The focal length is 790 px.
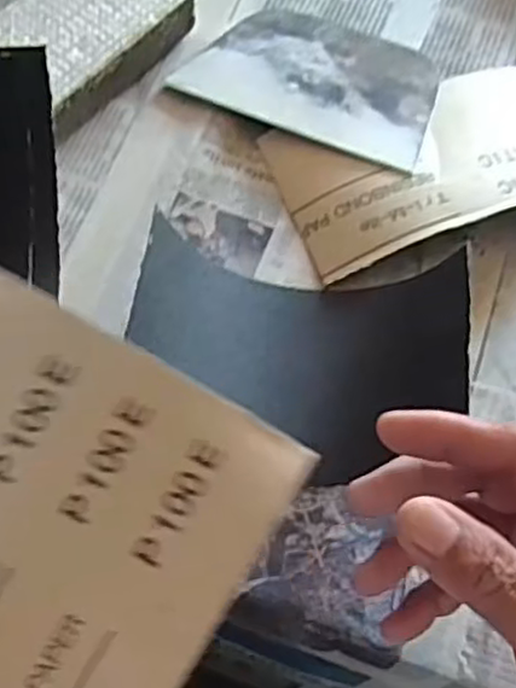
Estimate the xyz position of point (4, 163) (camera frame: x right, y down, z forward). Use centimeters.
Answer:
(-12.5, -8.6, 39.5)

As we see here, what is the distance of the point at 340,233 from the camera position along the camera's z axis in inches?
16.80

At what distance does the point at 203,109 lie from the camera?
0.468m

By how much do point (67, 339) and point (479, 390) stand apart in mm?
223

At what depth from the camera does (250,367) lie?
389 mm

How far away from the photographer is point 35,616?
0.868 feet

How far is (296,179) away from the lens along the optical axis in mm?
452

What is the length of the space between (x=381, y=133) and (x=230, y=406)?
0.236 meters

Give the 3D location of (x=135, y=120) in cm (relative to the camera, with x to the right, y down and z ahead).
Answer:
(-7.0, -12.2, 46.3)

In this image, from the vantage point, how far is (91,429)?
0.897 feet

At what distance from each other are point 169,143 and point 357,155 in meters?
0.103

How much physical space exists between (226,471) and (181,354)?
0.111m

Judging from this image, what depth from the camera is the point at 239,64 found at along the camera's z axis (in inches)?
19.08

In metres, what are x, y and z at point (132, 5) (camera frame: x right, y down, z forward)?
(-0.071, -0.183, 0.464)

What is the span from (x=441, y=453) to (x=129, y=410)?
111 millimetres

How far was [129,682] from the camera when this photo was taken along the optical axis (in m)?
0.257

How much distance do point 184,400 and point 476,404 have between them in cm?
18.3

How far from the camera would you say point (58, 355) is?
0.880 feet
